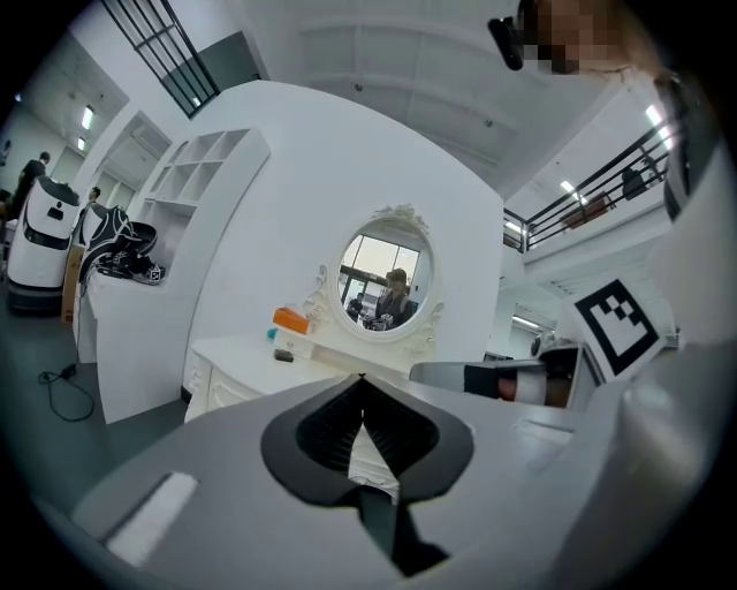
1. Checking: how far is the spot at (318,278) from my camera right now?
Maybe 81cm.
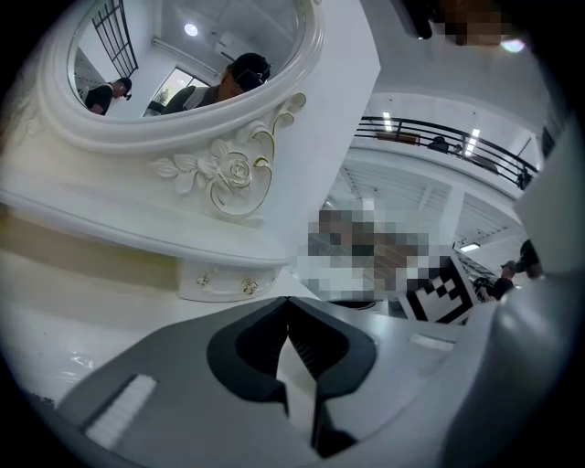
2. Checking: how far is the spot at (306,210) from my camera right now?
Maybe 47cm.
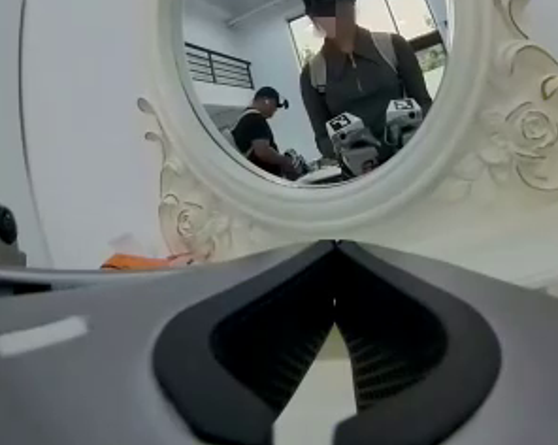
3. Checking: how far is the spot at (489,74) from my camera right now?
Maybe 23cm.
